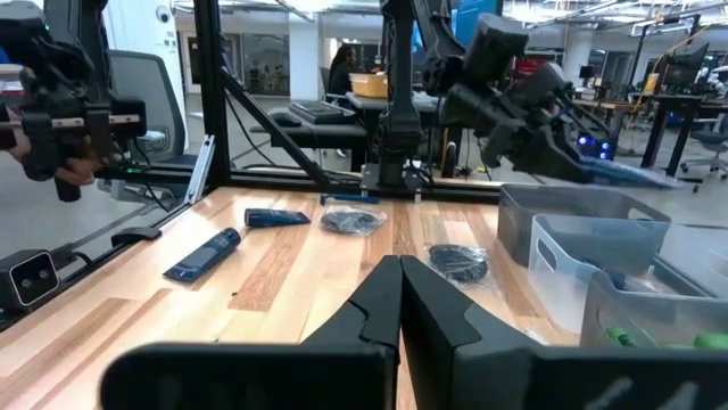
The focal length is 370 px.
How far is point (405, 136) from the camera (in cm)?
71.0
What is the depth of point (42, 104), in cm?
40.6
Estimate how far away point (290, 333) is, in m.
0.362
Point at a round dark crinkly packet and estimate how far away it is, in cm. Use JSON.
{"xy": [458, 261], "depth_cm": 51.4}
